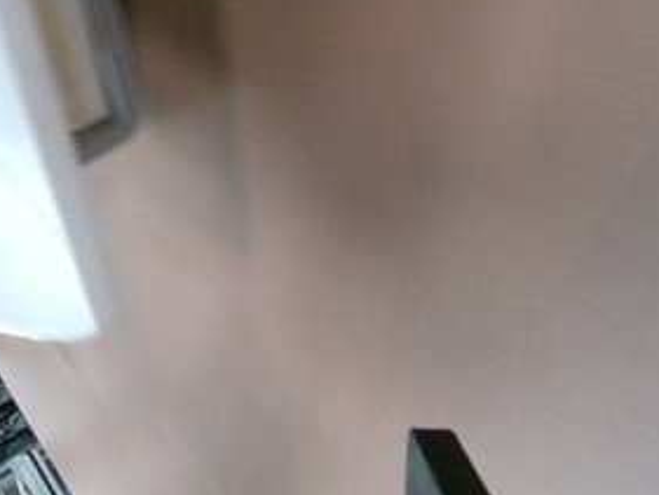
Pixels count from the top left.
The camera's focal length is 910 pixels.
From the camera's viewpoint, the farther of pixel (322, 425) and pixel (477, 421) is pixel (322, 425).
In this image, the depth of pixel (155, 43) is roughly 39 cm.
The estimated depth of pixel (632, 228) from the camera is 23 cm.
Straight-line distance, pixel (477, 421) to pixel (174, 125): 19 cm.
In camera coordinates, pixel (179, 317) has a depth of 56 cm.
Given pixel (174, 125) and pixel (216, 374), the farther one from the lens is pixel (216, 374).
